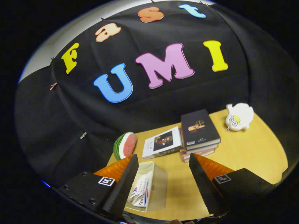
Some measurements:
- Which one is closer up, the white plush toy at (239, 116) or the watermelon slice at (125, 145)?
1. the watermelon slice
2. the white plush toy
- 2.
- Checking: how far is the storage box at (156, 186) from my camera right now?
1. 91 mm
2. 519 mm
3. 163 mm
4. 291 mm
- 4.
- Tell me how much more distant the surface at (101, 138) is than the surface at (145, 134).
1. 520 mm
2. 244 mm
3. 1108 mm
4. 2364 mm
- 2.
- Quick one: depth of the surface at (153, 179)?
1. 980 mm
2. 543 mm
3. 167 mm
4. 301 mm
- 4.
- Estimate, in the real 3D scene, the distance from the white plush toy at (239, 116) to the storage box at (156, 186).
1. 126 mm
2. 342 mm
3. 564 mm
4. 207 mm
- 3.
